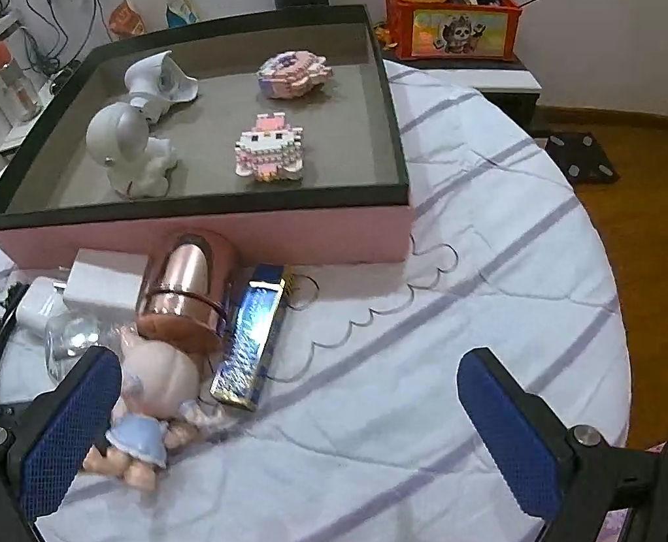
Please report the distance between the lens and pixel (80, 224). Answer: 7.8 in
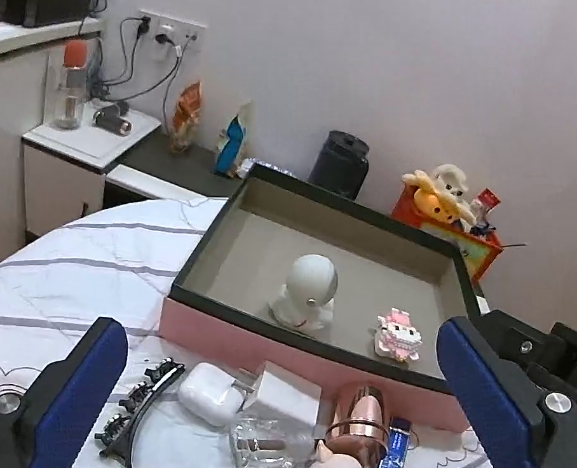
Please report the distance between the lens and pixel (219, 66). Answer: 44.5 in
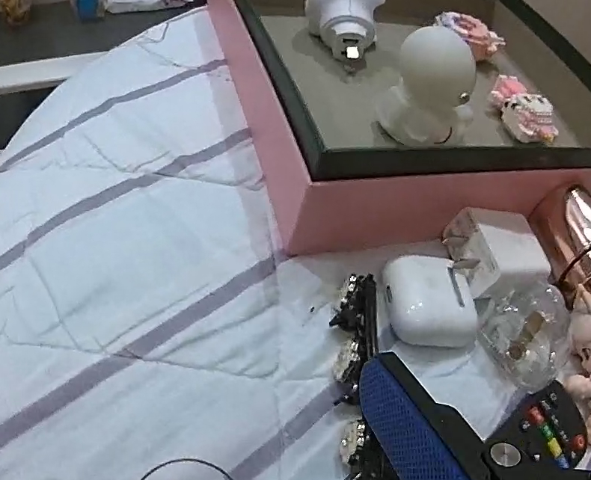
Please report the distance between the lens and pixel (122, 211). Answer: 7.6 in
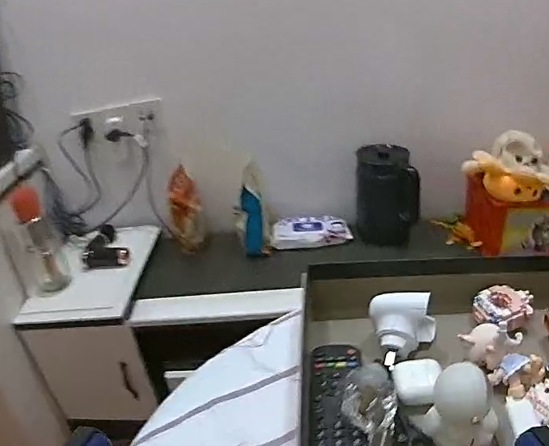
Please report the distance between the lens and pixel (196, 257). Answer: 47.3 in
